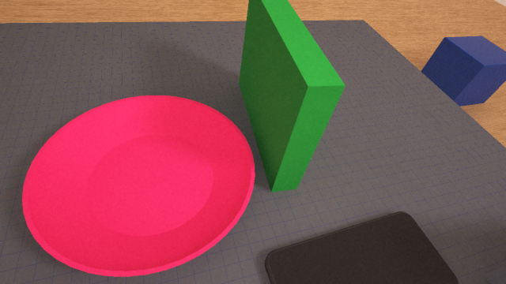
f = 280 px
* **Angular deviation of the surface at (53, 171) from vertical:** 55°
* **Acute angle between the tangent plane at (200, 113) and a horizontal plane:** 38°
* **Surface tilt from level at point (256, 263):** 0°
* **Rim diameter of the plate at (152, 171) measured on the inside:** 17cm
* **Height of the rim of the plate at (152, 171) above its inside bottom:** 2cm
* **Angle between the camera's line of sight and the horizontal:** 48°
